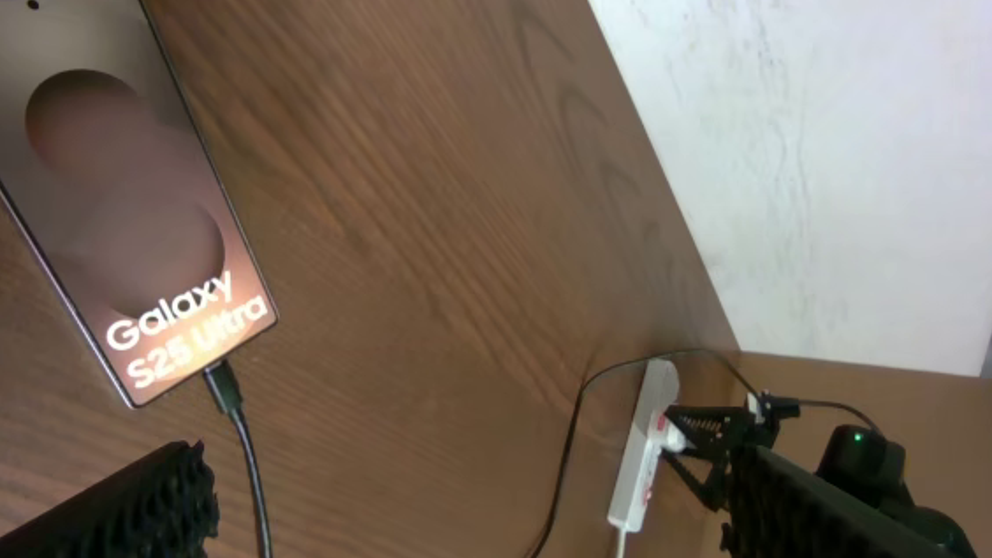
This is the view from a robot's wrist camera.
Which way, and how far, should the hand shift sideways to be centered on the phone near (x=46, y=67)? Give it in cm.

Left by 15.9 cm.

how much further forward from the jaw tips to the phone near (x=46, y=67)
Give it in cm.

Around 14.9 cm.

